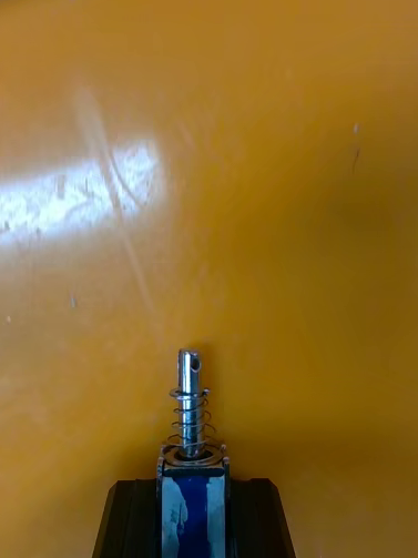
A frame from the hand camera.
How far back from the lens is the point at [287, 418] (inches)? 4.0 inches.
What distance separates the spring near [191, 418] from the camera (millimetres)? 98 millimetres.
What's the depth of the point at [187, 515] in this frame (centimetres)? 8.9 centimetres.
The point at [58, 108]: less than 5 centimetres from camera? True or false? False.
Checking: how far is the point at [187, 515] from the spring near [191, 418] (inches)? 0.8 inches.
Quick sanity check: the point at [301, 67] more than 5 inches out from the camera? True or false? False.
